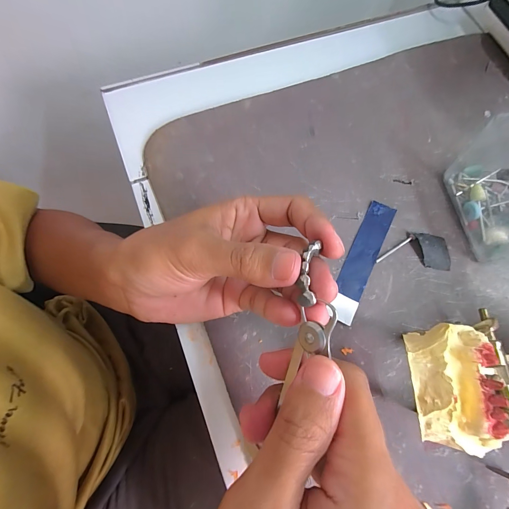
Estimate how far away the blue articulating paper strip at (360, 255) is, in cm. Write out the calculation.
Edge pixels: (384, 204), (337, 320)
Physical span ≈ 9.6 cm
Span in the image = √((384 - 337)² + (320 - 204)²) = 125 px
Focal length ≈ 280 px
Distance from the camera = focal length × physical span / span in the image = 280 × 9.6 / 125 = 21.5 cm
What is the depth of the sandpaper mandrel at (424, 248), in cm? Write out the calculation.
Edge pixels: (376, 258), (450, 267)
Physical span ≈ 5.8 cm
Span in the image = √((450 - 376)² + (267 - 258)²) = 75 px
Distance from the camera = focal length × physical span / span in the image = 280 × 5.8 / 75 = 21.7 cm
